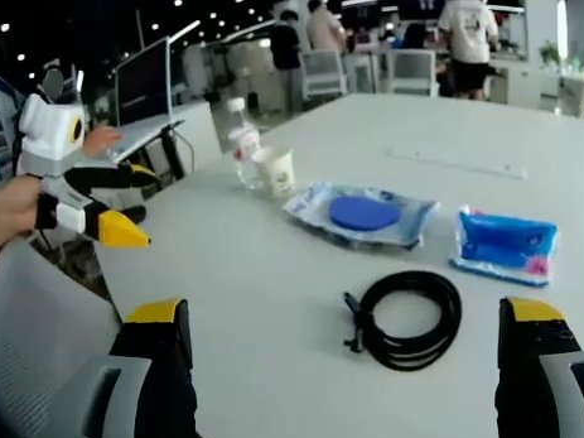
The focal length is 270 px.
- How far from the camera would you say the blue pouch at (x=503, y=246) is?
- Its depth is about 9.6in.
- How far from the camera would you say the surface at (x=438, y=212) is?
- Its depth is about 13.7in.
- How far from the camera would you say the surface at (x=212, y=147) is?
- Its depth is about 83.1in.
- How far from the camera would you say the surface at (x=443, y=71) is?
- Its depth is about 80.0in.
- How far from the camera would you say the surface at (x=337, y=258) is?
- Its depth is about 12.9in.
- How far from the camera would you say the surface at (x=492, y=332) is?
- Its depth is about 7.3in.
